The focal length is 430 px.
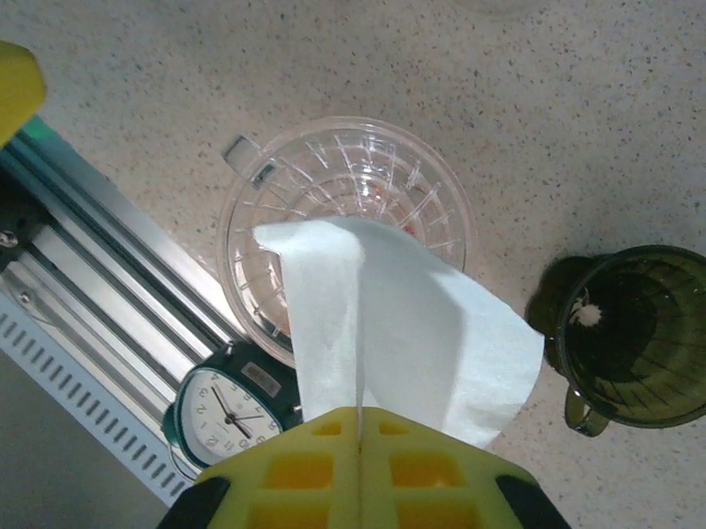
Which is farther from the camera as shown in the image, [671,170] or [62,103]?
[62,103]

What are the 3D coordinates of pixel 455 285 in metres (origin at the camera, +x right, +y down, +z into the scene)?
(0.041, 0.007, 0.177)

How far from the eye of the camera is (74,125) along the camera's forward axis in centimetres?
35.4

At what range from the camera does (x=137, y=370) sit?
36.1cm

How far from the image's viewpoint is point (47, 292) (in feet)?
1.19

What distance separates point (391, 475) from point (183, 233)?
326 mm

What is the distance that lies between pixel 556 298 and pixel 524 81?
0.16m

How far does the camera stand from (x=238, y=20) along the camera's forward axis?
0.34 metres

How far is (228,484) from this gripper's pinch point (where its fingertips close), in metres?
0.04

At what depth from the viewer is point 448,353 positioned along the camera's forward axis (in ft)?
0.59

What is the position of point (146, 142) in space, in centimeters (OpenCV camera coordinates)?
(-17.0, -10.3, 34.9)

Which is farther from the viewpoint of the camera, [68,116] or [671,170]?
[68,116]

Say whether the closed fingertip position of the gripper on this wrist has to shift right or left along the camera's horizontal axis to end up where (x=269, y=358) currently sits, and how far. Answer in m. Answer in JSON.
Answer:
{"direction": "left", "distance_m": 0.066}

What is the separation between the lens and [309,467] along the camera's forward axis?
2.80 inches

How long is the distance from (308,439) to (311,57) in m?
0.32

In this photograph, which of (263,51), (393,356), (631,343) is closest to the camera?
(393,356)

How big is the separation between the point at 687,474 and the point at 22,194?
0.57 m

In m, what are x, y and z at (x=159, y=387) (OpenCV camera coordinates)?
(-0.164, 0.099, 0.360)

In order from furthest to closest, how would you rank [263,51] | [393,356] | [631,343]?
[263,51]
[631,343]
[393,356]

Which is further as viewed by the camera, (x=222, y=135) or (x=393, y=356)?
(x=222, y=135)

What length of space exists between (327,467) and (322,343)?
8.1 cm

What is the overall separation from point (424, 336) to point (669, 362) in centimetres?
20.2

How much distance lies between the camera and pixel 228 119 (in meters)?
0.34

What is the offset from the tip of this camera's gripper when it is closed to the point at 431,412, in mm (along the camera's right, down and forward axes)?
(29, 23, 79)

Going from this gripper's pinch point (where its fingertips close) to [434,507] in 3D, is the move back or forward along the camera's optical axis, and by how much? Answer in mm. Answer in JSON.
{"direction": "back", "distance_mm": 35}

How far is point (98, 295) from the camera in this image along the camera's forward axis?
0.36 meters

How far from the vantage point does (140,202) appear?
352 millimetres
